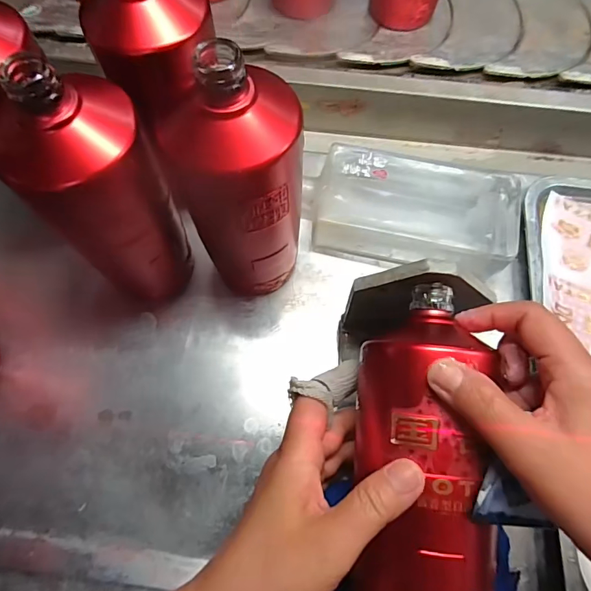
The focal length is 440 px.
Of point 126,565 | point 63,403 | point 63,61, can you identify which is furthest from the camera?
point 63,61

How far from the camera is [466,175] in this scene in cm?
38.7

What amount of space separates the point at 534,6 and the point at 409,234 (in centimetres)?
35.4

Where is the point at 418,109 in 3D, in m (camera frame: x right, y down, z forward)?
(0.135, -0.205, 0.478)

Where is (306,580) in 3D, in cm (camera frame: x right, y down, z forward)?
(0.5, 13.2, 20.1)

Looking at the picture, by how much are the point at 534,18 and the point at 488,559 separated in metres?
0.552

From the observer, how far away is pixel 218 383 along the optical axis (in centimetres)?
36.9

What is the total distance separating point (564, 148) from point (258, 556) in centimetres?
50.9

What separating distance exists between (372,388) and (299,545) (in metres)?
0.093

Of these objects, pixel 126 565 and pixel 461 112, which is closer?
pixel 126 565

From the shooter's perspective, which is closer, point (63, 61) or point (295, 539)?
point (295, 539)

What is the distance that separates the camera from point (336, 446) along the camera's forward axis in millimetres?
275

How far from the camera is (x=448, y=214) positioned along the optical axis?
37.6 cm

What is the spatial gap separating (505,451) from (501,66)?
1.379 ft

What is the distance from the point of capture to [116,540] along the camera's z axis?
326 mm

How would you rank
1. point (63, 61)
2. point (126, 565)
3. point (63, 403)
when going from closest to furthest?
point (126, 565) < point (63, 403) < point (63, 61)

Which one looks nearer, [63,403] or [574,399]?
[574,399]

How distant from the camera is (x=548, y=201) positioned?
0.425m

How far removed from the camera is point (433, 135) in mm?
492

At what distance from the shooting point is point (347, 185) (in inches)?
15.21

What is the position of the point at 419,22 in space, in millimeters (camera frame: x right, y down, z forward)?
(135, -297, 471)

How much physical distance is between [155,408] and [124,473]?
0.053 metres

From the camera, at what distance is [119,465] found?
1.134 feet
